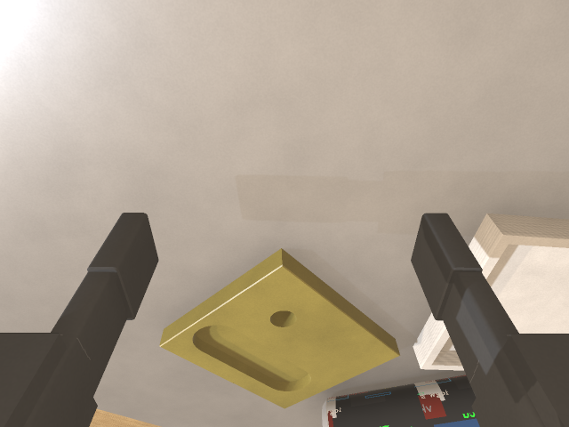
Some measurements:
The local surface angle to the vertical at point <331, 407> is 28 deg.
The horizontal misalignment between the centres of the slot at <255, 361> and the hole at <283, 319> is 1.8 in.
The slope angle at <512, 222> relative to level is 90 deg.
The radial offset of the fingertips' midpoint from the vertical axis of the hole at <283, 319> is 3.1 in.
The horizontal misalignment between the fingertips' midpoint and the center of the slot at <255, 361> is 4.8 in.
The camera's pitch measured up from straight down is 38 deg.
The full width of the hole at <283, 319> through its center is 0.6 in.
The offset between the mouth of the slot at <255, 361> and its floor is 0.3 in.
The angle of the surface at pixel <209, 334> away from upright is 90 deg.
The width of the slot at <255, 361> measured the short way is 1.2 in.
